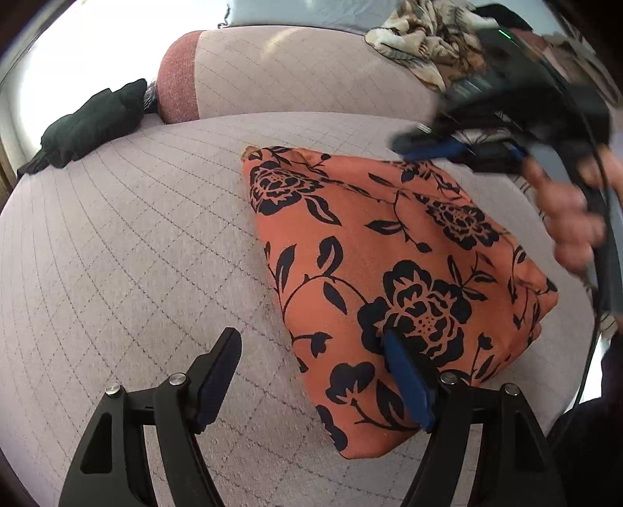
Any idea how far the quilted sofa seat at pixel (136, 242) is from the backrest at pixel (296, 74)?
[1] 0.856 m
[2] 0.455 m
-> 2
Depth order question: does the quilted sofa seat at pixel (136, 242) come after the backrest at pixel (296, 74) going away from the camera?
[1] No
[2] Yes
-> 1
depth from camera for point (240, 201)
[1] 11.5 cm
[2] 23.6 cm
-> 2
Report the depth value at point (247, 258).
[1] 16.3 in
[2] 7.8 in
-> 2
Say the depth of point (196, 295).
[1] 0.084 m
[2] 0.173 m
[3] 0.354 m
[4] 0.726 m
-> 2
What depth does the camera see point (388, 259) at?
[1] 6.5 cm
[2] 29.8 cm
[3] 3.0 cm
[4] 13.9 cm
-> 4
